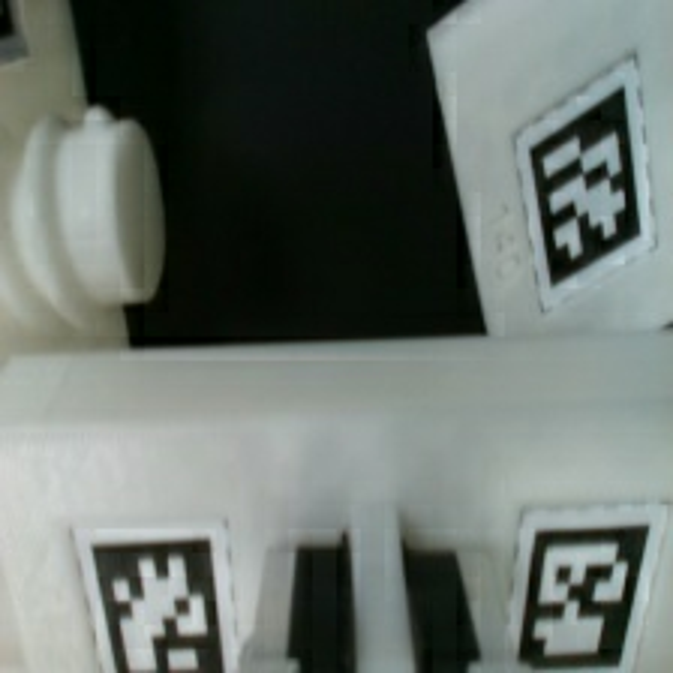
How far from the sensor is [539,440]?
0.231 ft

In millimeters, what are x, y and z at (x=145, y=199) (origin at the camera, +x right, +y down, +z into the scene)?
(-38, -14, 93)

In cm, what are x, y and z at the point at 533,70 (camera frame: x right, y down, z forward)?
(3.9, -3.0, 9.8)

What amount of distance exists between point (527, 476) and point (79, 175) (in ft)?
0.264

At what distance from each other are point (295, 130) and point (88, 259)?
0.167 feet

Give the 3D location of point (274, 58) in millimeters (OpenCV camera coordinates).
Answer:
(-16, -37, 113)

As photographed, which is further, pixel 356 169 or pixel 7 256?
pixel 356 169

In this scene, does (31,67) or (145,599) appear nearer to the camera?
(145,599)

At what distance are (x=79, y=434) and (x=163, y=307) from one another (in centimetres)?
6.6

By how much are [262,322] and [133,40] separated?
0.050 metres

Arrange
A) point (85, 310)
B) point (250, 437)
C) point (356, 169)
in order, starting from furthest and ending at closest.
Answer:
point (356, 169)
point (85, 310)
point (250, 437)

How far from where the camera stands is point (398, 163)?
11.7 cm

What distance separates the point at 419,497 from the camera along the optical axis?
0.238 ft

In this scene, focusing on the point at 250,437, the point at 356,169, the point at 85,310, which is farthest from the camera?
the point at 356,169

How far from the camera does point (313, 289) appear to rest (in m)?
0.127

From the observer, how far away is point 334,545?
74 mm

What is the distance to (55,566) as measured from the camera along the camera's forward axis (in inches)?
2.90

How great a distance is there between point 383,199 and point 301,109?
24 millimetres

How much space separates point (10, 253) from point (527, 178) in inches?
3.99

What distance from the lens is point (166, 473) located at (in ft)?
0.229

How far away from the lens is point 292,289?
127mm

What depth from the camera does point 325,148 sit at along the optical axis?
0.118 m

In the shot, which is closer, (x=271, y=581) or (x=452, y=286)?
(x=271, y=581)
